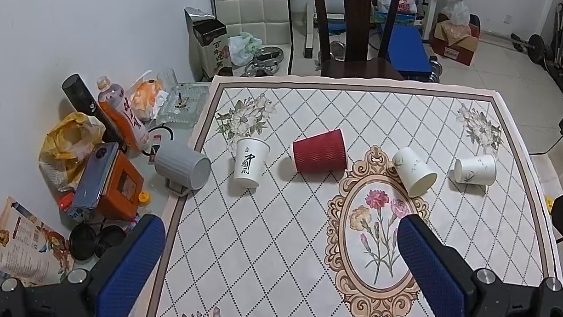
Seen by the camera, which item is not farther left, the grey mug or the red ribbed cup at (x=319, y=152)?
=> the red ribbed cup
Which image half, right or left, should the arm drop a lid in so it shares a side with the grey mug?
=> left
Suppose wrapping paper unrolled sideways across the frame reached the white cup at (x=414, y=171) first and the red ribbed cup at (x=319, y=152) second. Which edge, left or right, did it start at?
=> right
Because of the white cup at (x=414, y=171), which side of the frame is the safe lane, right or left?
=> left
